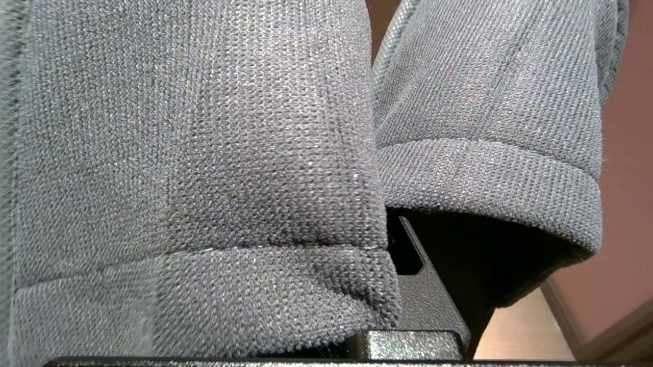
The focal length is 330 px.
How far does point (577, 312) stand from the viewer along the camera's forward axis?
2.394ft

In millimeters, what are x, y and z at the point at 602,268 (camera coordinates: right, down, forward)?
(561, 173, 671)

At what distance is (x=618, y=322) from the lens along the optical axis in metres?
0.629

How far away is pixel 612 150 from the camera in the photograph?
0.658m

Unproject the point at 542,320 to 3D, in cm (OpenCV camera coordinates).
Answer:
(49.9, 32.0, 76.6)

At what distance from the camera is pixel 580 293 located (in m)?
0.724

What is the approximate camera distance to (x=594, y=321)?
686 millimetres

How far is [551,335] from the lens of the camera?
0.743 m

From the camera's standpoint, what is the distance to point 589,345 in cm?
68.7

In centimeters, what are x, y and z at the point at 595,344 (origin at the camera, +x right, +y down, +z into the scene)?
(55.2, 33.2, 67.7)

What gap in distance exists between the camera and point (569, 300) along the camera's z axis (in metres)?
0.751

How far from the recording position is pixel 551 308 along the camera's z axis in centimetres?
79.2

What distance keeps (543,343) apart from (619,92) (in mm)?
553
